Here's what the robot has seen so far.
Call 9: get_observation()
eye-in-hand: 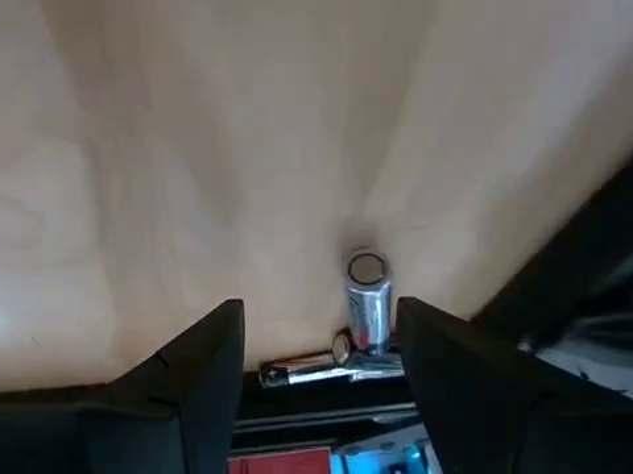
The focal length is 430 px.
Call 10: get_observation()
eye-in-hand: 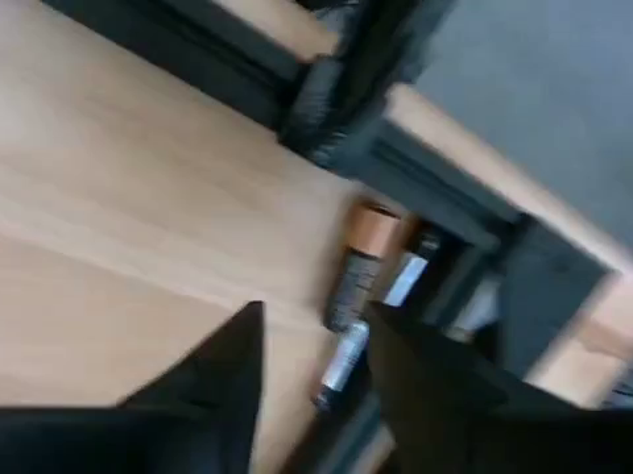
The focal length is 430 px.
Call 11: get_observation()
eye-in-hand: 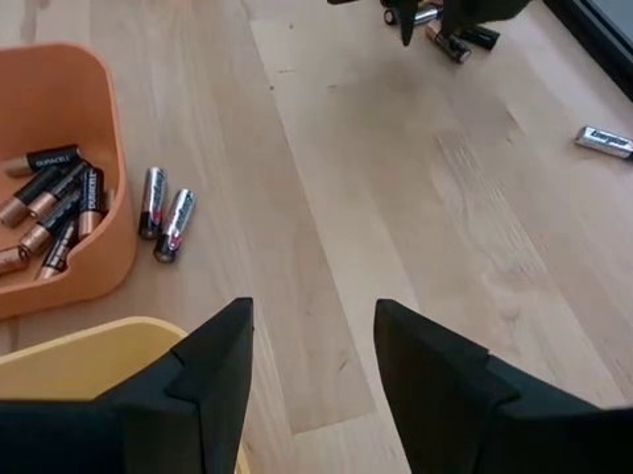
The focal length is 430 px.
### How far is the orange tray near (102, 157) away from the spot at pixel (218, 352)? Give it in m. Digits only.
0.263

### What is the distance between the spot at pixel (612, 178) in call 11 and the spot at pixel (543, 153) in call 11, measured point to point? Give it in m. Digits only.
0.051

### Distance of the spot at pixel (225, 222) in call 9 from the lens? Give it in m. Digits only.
0.098

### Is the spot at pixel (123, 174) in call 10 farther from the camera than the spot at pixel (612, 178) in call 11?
Nope

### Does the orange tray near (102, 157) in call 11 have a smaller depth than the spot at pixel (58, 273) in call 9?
Nope

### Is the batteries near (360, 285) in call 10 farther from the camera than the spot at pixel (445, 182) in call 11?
Nope

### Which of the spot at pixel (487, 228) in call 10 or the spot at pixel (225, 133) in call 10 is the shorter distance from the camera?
spot at pixel (225, 133) in call 10

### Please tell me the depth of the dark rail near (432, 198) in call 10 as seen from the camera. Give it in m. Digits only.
0.140

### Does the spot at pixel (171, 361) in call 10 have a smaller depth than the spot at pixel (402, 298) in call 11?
Yep

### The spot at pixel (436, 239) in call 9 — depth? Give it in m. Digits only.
0.119

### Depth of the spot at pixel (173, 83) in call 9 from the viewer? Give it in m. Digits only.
0.068

